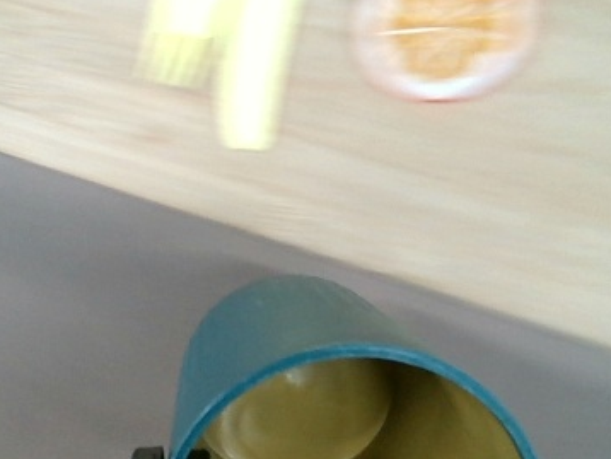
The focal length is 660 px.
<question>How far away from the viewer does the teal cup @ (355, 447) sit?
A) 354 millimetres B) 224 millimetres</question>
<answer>B</answer>
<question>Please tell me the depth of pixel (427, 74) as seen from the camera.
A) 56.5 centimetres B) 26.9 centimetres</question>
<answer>B</answer>
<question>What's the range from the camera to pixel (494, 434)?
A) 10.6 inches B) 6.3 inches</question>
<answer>B</answer>
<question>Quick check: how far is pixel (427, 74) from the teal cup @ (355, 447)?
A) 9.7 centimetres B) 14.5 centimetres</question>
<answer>B</answer>
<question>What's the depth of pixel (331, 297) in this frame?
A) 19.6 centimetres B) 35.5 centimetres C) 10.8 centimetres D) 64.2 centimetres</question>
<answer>A</answer>
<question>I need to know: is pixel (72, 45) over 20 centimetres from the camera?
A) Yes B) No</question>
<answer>A</answer>
